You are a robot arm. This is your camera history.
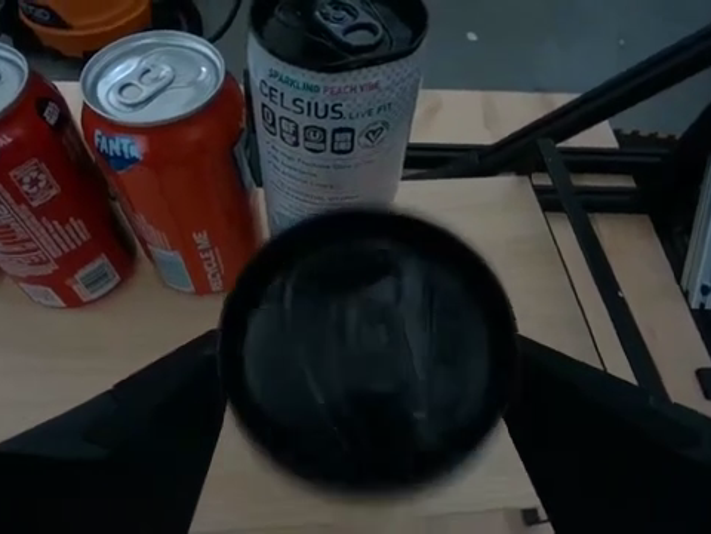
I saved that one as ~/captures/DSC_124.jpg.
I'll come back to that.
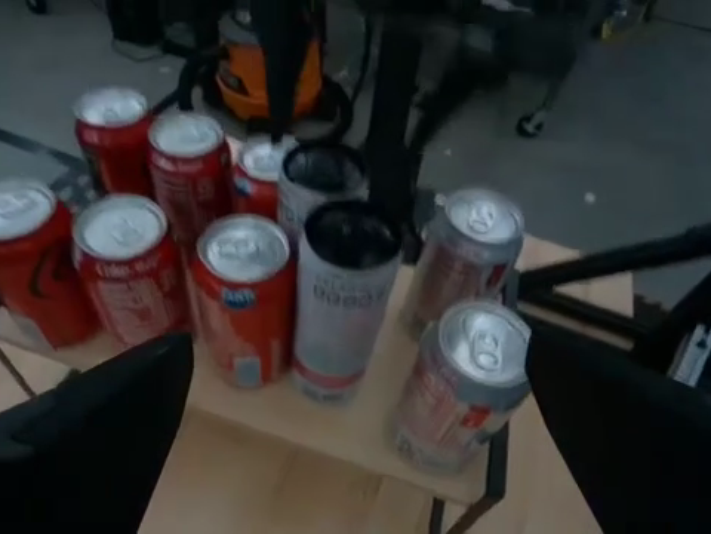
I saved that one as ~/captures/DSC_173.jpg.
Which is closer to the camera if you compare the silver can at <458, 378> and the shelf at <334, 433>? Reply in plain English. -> Closer: the silver can
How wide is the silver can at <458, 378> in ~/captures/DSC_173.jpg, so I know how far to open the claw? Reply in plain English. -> Something like 5.9 cm.
